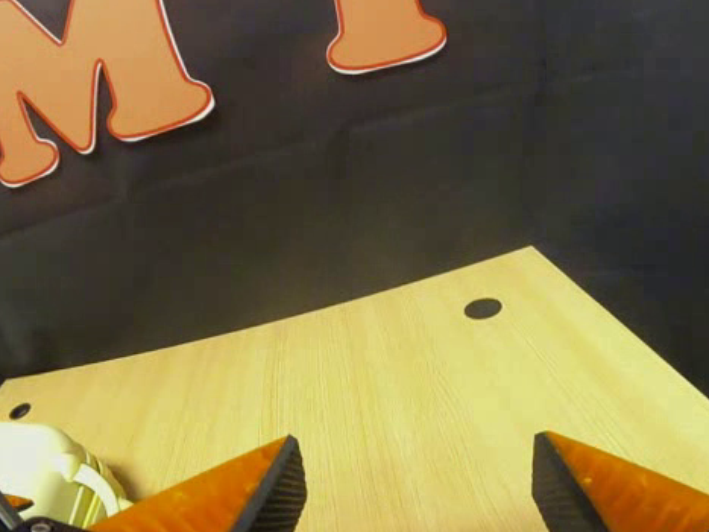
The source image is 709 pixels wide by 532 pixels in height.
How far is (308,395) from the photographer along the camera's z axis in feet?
1.94

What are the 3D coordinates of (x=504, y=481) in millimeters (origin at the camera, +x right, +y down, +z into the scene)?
(129, 223, 388)

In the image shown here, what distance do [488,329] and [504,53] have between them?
0.42m

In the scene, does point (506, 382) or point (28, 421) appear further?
point (28, 421)

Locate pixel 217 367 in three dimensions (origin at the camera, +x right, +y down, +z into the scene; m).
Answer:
(-0.207, 0.174, 0.706)

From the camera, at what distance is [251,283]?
2.473ft

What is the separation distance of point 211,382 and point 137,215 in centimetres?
29.2

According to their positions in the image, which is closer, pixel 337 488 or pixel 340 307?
pixel 337 488

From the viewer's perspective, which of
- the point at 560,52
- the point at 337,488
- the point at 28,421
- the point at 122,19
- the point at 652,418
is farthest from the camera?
the point at 28,421

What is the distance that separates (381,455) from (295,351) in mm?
263

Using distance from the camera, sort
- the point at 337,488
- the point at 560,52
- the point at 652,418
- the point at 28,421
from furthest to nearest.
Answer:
the point at 28,421
the point at 560,52
the point at 337,488
the point at 652,418

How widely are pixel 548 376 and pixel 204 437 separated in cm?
41.9

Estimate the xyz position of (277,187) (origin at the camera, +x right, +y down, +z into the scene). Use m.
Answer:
(-0.109, -0.122, 0.668)

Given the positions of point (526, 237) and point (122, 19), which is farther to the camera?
point (526, 237)

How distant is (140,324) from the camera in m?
0.78

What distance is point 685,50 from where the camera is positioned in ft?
1.56

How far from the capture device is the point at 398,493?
16.30 inches

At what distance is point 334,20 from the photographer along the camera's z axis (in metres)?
0.55

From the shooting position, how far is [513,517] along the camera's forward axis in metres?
0.35

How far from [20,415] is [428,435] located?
725 mm

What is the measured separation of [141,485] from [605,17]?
93.5 centimetres

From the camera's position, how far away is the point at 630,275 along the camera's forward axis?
2.352 ft

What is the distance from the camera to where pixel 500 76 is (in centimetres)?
61.0
